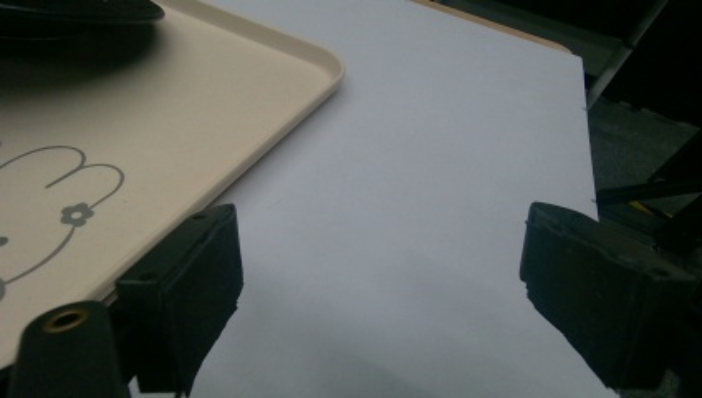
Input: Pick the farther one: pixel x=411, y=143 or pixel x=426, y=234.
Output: pixel x=411, y=143
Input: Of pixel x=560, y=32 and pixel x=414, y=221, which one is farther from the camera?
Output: pixel x=560, y=32
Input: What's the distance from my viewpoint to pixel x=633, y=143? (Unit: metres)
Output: 1.853 meters
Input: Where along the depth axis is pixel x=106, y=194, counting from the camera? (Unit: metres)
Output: 0.153 meters
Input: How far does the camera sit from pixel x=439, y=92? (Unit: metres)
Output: 0.277 meters
